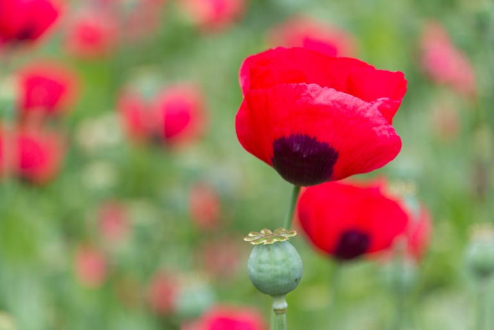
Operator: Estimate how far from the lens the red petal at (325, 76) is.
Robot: 77.2 centimetres
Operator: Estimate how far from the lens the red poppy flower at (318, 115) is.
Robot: 72.1 centimetres
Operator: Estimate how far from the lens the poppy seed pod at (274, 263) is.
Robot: 69.6 centimetres
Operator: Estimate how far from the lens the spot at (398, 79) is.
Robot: 73.4 centimetres
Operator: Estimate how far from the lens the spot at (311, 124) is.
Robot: 72.7 centimetres
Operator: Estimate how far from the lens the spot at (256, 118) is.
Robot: 72.0 centimetres
